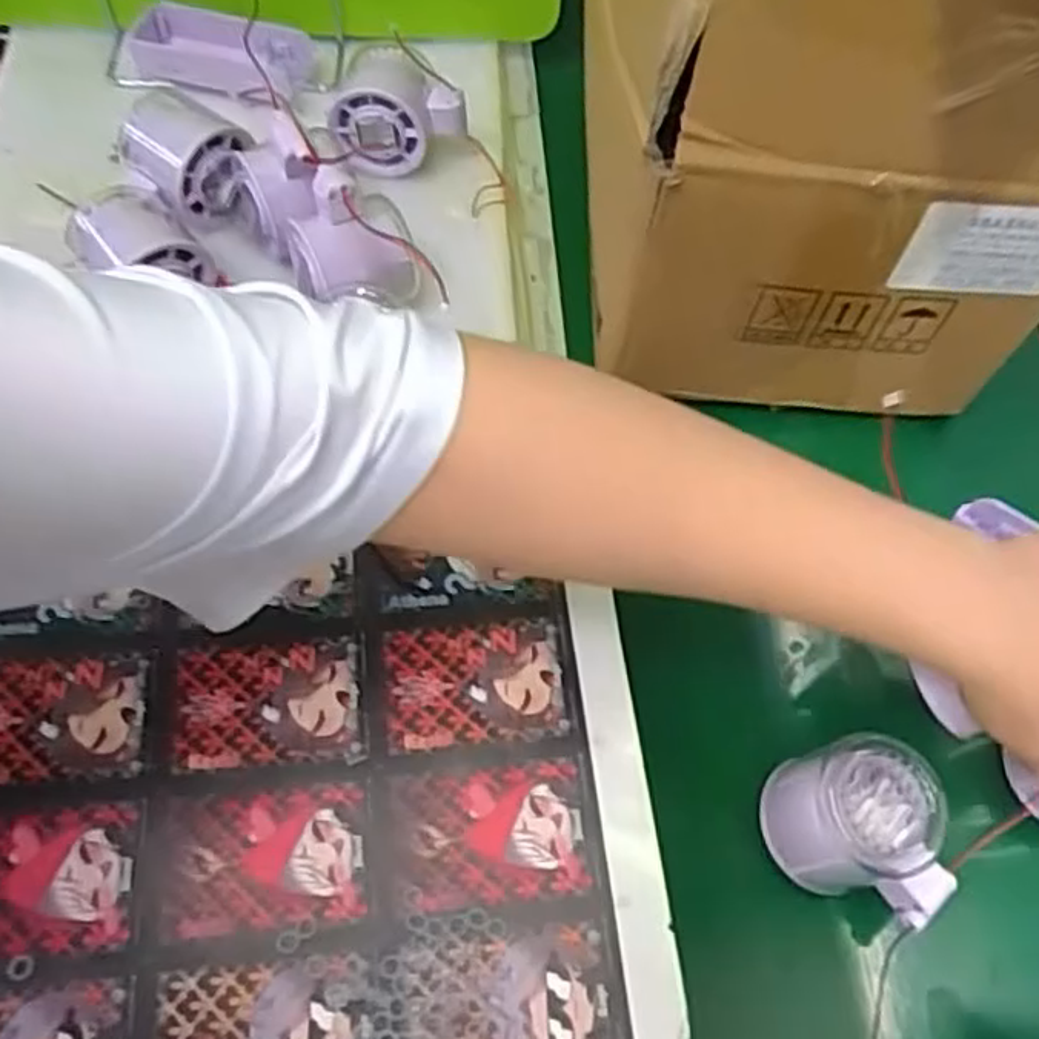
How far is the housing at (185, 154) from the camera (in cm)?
53.6
